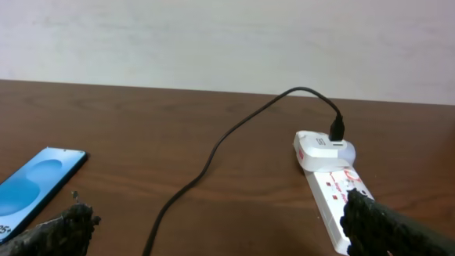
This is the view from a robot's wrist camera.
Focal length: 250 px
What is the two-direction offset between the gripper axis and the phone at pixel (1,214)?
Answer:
0.232 metres left, 0.130 metres down
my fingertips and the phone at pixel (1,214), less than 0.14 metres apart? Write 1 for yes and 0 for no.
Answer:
0
